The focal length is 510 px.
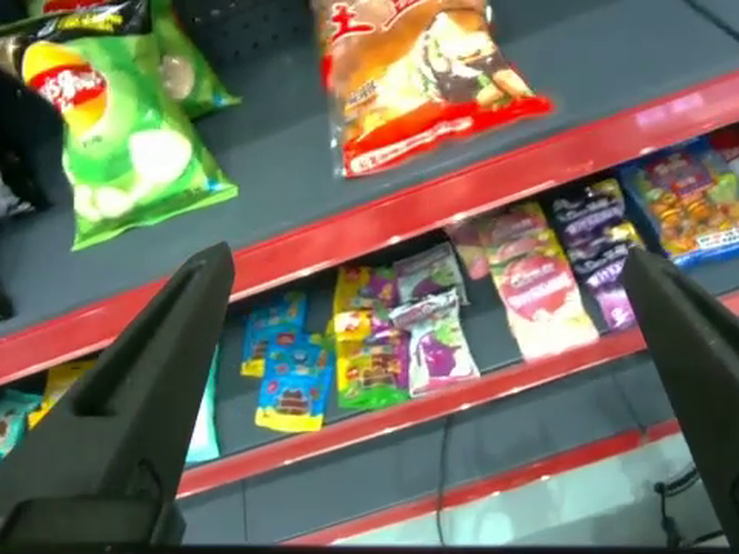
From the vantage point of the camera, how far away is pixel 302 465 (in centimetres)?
113.7

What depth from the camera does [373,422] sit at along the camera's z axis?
0.768 meters

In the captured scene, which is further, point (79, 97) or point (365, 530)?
point (365, 530)

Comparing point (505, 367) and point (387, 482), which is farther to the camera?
point (387, 482)

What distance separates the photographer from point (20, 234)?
0.554 metres

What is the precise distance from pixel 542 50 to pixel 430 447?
0.847 meters

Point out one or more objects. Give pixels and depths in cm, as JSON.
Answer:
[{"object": "candy packets", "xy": [425, 322], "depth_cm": 78.4}]

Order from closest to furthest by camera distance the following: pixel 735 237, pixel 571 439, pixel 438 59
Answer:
pixel 438 59, pixel 735 237, pixel 571 439

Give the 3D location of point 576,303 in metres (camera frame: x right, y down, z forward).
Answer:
(0.307, 0.040, 0.742)

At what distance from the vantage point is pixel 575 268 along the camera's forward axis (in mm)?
784

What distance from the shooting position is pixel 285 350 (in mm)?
833

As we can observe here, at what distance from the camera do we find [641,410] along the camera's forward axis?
1.017 meters

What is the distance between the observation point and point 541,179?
41.8 cm

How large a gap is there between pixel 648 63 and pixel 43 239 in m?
0.591

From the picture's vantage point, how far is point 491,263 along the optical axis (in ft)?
2.608

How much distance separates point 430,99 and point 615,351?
514 millimetres

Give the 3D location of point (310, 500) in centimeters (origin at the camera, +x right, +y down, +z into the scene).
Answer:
(-12.6, 48.2, 109.6)

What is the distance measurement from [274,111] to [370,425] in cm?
46.9
